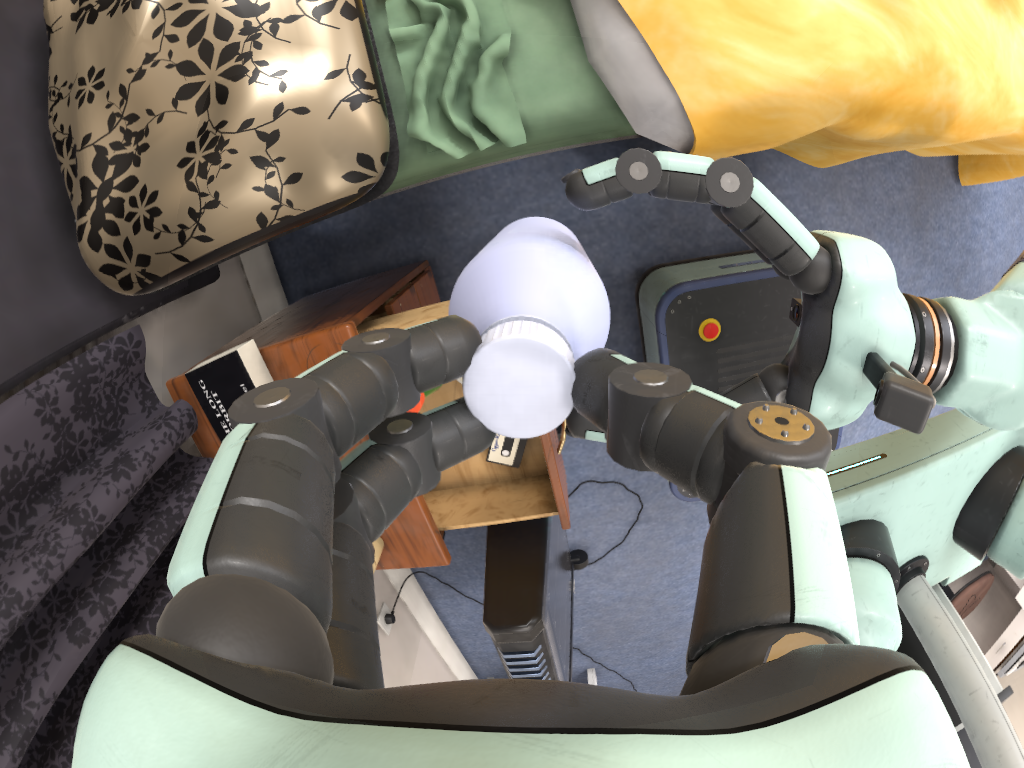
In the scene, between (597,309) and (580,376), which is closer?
(580,376)

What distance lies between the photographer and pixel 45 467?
0.341 metres

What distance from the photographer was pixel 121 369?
49.2 cm

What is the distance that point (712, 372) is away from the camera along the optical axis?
0.856 m

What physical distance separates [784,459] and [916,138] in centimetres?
72.9

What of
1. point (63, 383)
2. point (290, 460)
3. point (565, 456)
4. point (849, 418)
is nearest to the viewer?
point (290, 460)

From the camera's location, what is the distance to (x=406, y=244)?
102.8 cm

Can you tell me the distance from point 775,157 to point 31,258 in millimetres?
1459

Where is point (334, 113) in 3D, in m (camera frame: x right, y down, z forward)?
(-0.187, -0.286, 0.384)

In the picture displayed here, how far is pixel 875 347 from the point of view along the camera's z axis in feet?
0.548

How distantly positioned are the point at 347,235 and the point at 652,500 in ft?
3.848

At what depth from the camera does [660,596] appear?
1.541 metres

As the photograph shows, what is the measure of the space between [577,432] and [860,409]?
0.169m

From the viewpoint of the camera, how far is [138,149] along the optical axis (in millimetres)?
344

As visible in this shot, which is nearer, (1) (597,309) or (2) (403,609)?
(1) (597,309)

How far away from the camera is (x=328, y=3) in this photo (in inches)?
13.22

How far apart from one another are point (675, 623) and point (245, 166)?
6.648 feet

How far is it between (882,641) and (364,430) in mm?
465

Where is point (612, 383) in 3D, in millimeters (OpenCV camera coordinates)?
(28, 0, 121)

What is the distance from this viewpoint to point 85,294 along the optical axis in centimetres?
41.9

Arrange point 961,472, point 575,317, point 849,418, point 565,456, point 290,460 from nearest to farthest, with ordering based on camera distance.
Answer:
point 290,460 < point 575,317 < point 849,418 < point 961,472 < point 565,456

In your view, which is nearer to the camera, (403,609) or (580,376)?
(580,376)

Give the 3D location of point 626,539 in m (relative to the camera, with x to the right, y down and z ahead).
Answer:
(0.386, 0.524, 1.405)
